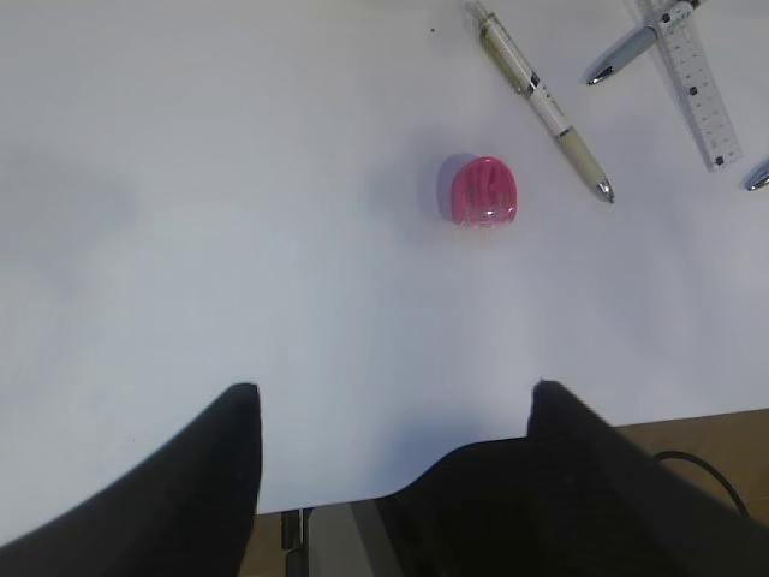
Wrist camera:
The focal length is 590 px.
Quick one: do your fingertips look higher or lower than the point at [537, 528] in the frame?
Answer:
The fingertips are higher in the frame.
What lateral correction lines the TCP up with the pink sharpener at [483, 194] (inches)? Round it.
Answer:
About 2 inches right.
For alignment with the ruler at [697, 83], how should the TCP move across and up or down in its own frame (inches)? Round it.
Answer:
Shift 8 inches right and 2 inches up.
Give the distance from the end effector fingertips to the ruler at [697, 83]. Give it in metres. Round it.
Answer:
Approximately 0.37 metres.
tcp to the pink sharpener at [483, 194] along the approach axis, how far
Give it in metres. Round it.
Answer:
Looks like 0.24 metres.
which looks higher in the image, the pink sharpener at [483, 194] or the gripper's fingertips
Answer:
The pink sharpener at [483, 194] is higher in the image.
